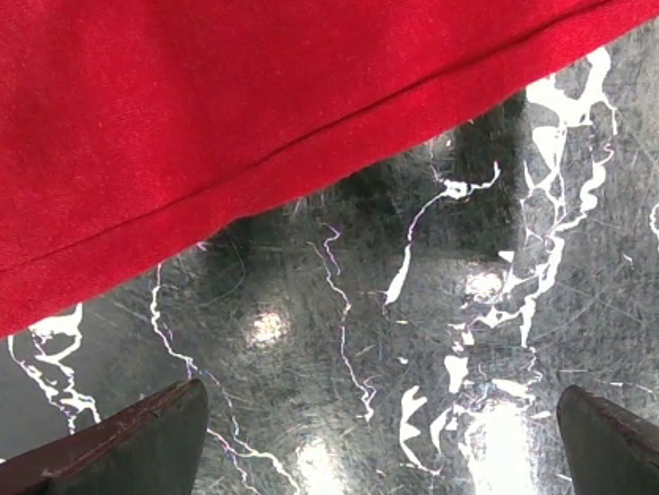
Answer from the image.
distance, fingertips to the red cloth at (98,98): 99 mm.
